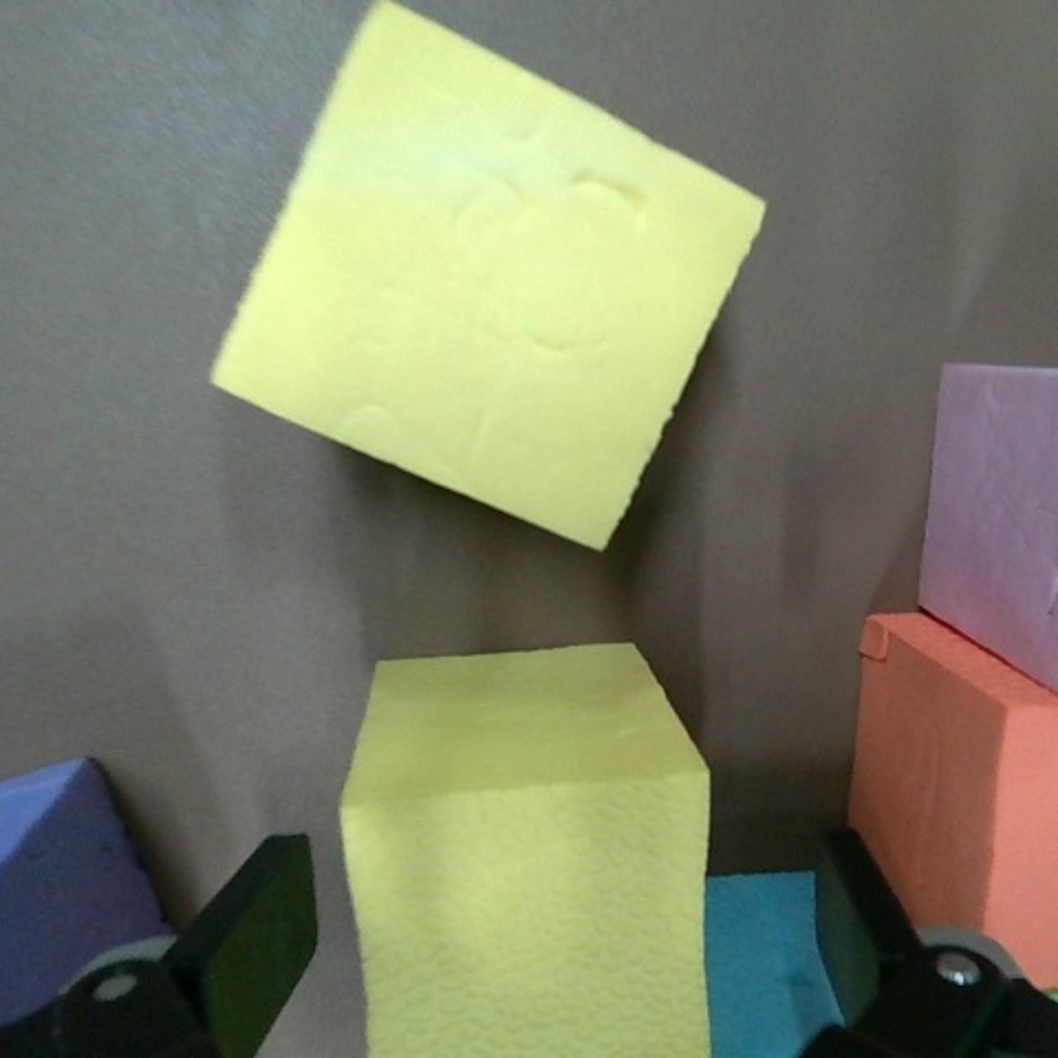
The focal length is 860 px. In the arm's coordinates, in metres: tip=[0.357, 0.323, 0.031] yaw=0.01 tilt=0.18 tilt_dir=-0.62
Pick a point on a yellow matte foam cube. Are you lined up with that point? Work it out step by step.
Yellow matte foam cube: pixel (525, 794)
Spot straight below the gripper: (565, 843)
Offset right in the image ~ -0.008 m
Offset up in the image ~ 0.024 m
Image right, in the arm's axes = (cos(yaw), sin(yaw)) = (cos(0.01), sin(0.01)) = (1.000, 0.010)
Image up, in the arm's axes = (-sin(yaw), cos(yaw)) = (-0.010, 1.000)
Move = offset right * image right + offset up * image up = -0.008 * (1.000, 0.010) + 0.024 * (-0.010, 1.000) = (-0.008, 0.024) m
Target = tip + move = (0.357, 0.323) + (-0.008, 0.024) = (0.349, 0.347) m
Distance to move = sqrt((-0.008)**2 + 0.024**2) = 0.025 m
Lined up (within 0.02 m)? 0.025 >= 0.02, so no
